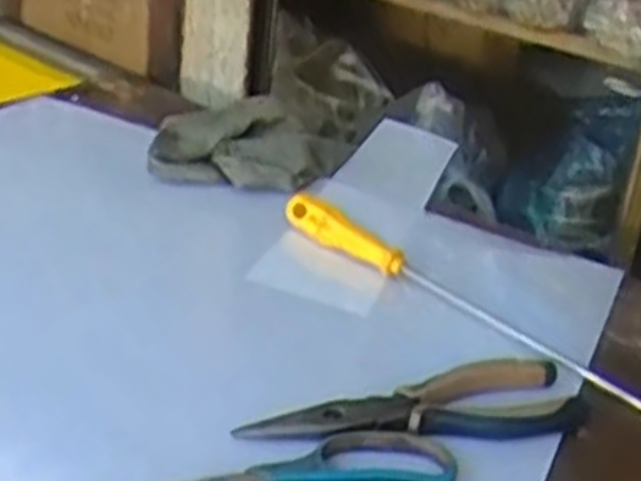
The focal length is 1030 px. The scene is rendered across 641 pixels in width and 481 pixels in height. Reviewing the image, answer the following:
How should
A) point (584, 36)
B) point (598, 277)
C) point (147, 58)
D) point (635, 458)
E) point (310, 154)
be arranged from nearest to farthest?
point (635, 458)
point (598, 277)
point (310, 154)
point (584, 36)
point (147, 58)

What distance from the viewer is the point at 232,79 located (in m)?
1.067

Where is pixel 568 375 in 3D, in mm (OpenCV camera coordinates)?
(150, 81, 623)

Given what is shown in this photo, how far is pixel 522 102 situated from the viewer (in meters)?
1.136

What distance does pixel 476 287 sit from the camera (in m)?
0.804

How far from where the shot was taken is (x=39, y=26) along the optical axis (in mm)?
1558

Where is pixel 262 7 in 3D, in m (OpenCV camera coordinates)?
(-0.058, -0.233, 1.022)

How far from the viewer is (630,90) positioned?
3.364 feet

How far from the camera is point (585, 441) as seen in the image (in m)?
0.584

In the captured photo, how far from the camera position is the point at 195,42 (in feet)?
3.571

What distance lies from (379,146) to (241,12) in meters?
0.229

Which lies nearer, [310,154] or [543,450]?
[543,450]

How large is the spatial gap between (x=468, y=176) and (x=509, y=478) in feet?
1.977

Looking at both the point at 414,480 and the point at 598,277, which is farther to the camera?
the point at 598,277

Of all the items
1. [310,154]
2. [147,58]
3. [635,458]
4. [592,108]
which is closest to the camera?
[635,458]

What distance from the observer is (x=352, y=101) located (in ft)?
3.903

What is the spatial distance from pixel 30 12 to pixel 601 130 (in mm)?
922

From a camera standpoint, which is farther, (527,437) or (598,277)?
(598,277)

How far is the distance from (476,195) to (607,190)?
0.140 m

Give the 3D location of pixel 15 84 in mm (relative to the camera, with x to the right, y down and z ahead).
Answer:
(-491, -251, 1650)

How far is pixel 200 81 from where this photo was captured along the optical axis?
1.099 meters

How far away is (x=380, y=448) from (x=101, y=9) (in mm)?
1098

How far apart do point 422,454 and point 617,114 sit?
2.039ft
